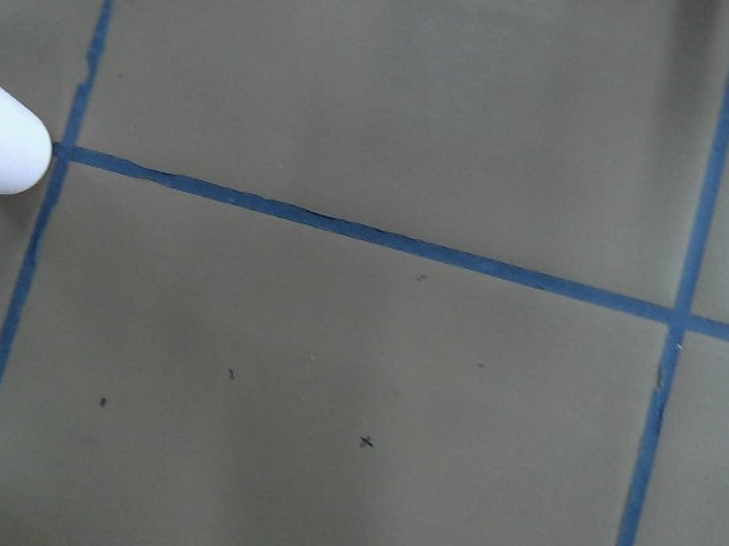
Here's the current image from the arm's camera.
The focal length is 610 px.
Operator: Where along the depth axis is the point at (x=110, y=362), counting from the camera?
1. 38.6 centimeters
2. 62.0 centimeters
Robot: 1
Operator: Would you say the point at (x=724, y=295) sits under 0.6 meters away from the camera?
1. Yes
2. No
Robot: 1
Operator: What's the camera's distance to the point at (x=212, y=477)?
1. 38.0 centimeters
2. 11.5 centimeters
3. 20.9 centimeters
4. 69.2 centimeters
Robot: 1
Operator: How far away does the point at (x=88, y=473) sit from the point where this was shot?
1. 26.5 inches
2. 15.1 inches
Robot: 2
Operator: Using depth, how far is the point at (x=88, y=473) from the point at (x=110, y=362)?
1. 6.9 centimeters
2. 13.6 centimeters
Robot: 1
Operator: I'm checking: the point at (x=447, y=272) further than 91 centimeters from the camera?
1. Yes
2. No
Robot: 2
